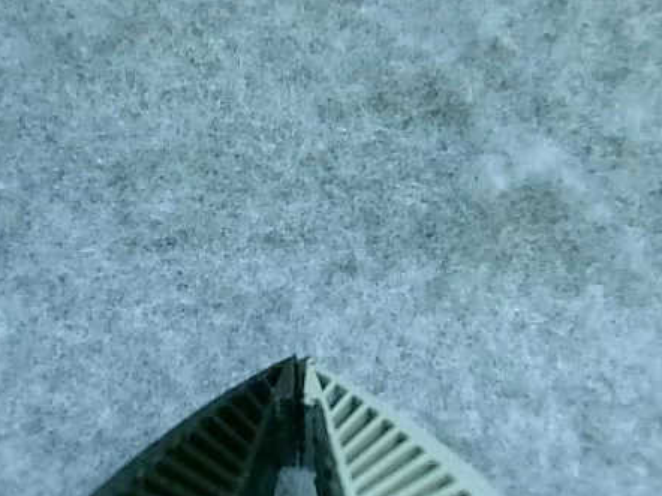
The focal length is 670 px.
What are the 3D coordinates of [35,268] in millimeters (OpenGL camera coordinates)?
(-62, -4, -143)

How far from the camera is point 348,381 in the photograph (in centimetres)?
12.9

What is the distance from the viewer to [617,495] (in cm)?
12.1

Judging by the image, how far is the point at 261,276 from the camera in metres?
0.134

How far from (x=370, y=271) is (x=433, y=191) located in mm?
20

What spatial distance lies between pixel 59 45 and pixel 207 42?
3.1cm

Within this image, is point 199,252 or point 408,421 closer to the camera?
point 408,421

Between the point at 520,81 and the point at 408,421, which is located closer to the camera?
the point at 408,421

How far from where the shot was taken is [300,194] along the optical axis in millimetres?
137

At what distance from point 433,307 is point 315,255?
0.026m

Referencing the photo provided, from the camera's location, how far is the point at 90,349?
0.142 m

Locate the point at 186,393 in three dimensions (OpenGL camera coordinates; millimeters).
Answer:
(-28, -28, -131)

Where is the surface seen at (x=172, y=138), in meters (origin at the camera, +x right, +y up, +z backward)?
(-0.032, 0.022, -0.141)

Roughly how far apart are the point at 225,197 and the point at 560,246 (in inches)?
2.65

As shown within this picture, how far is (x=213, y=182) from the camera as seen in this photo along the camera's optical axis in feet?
0.454

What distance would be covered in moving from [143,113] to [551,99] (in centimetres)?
8.3

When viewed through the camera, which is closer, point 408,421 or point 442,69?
point 408,421

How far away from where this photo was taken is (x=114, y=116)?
14.2cm

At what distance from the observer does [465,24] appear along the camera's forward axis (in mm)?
142

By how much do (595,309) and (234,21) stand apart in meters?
0.093

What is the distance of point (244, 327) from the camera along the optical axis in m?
0.133
